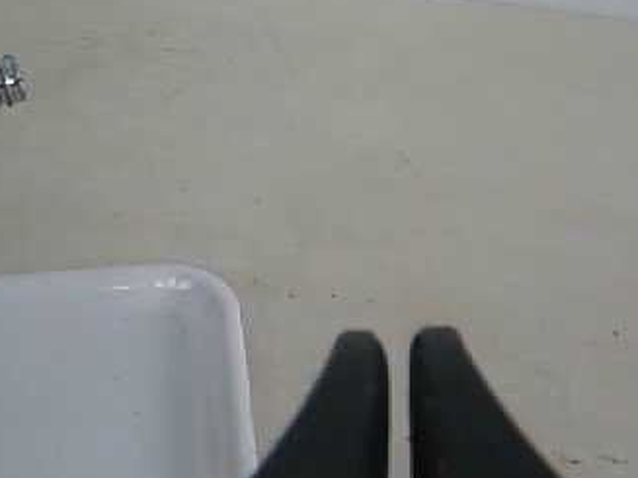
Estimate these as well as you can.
Operator: Gripper needs to go left or right to reach the tray at (39, 412)?
Robot: Left
Operator: Teleop check — nudging the hand 100 mm forward, would it still be short of the tray at (39, 412)?
Robot: Yes
Operator: vertical offset, wrist-cam image, gripper line to the tray at (39, 412)
(in mm)
Robot: 135 mm down
